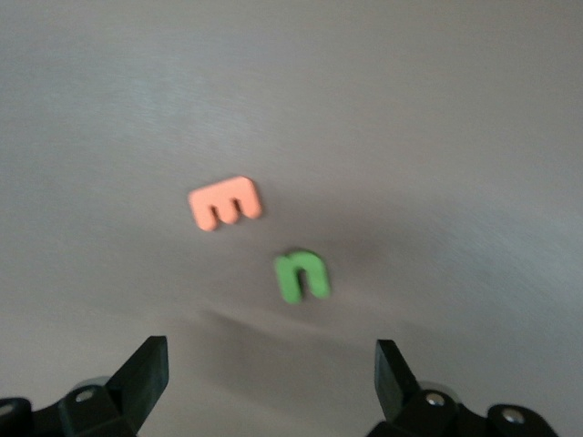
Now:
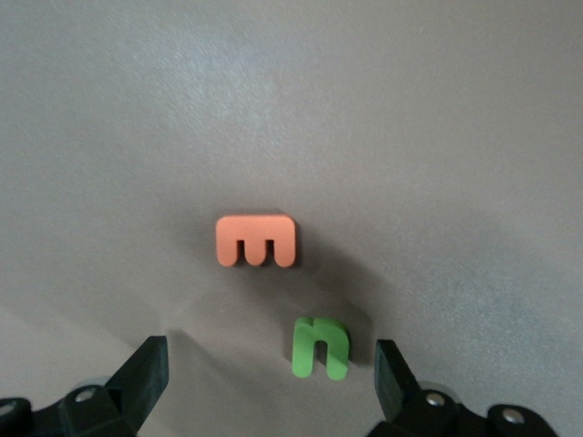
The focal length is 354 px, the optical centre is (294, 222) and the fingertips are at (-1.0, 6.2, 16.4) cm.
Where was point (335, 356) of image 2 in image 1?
[316, 279]
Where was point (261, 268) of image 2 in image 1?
[236, 224]
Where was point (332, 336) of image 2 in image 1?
[309, 264]
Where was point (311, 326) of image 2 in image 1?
[288, 259]
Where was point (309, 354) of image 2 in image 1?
[293, 282]
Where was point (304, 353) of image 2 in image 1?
[289, 282]
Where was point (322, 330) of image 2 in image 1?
[298, 261]
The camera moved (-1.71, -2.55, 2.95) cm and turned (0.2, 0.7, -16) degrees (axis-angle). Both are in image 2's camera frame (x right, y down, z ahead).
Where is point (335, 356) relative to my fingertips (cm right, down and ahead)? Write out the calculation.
Same point in image 1: (316, 279)
Lens distortion: small
With the camera's turn undone = (316, 279) rotated by (-0.2, -0.7, 16) degrees = (295, 283)
Disparity in y = 283 - 356 = -73 px
Pixels from centre = 283 - 222 = 61 px
Depth = (focal length * move down - pixels from centre * move ahead) / disparity = (354 * (-2.55) - 61 * 2.95) / (-73) = (-902.7 - 179.95) / (-73) = -1082.65 / (-73) = 14.8 cm
Right of the camera = (x - centre x) * depth / focal length = (335 - 294) * 14.8 / 354 = 1.7 cm
Down from the camera = (y - centre y) * depth / focal length = (356 - 222) * 14.8 / 354 = 5.6 cm
From the fingertips = (right, down, depth) - fingertips = (1.7, 5.6, 14.8) - (-1.0, 6.2, 16.4) = (2.7, -0.6, -1.6) cm
Between the fingers? maybe
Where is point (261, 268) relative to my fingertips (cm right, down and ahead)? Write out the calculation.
Same point in image 1: (236, 224)
Lens distortion: small
With the camera's turn undone = (236, 224) rotated by (-0.2, -0.7, 16) degrees = (233, 209)
Disparity in y = 209 - 268 = -59 px
Pixels from centre = 209 - 222 = -13 px
Depth = (focal length * move down - pixels from centre * move ahead) / disparity = (354 * (-2.55) - (-13) * 2.95) / (-59) = (-902.7 - (-38.35)) / (-59) = -864.35 / (-59) = 14.7 cm
Right of the camera = (x - centre x) * depth / focal length = (261 - 294) * 14.7 / 354 = -1.4 cm
Down from the camera = (y - centre y) * depth / focal length = (268 - 222) * 14.7 / 354 = 1.9 cm
From the fingertips = (right, down, depth) - fingertips = (-1.4, 1.9, 14.7) - (-1.0, 6.2, 16.4) = (-0.4, -4.3, -1.7) cm
Between the fingers? no
